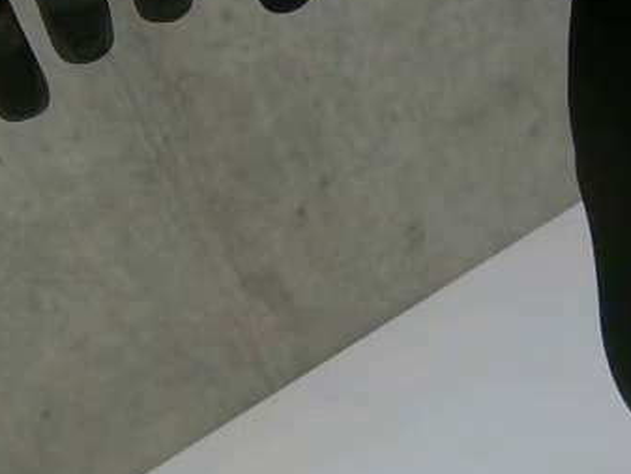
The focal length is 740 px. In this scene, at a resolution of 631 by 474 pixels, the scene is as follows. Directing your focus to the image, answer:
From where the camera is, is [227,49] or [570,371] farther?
[227,49]

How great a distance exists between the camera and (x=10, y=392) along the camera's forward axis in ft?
2.104

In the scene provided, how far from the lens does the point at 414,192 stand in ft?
2.661

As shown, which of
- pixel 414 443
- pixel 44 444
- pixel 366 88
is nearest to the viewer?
pixel 414 443

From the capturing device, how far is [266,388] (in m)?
0.747

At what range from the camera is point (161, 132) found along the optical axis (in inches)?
27.14

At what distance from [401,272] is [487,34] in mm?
285

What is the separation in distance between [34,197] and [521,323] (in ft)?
1.473

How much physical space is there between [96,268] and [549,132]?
1.801 ft

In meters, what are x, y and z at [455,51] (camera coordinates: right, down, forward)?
(0.154, -0.202, 0.825)

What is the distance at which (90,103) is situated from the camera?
26.01 inches

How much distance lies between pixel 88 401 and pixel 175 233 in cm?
17.7

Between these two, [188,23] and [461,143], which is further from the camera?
[461,143]

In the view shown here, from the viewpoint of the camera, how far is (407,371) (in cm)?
67.0

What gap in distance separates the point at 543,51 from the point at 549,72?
0.98 inches

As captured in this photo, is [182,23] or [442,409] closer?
[442,409]

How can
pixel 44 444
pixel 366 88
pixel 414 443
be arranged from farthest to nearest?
pixel 366 88, pixel 44 444, pixel 414 443

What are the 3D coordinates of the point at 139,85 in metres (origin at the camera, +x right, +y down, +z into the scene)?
(-0.160, -0.137, 0.678)

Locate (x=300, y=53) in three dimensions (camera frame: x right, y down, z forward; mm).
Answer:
(-15, -181, 745)

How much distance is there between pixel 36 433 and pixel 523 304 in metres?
0.469

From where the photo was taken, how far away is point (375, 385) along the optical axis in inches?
26.50

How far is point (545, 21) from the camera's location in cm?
87.6

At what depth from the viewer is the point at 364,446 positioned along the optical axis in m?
0.581
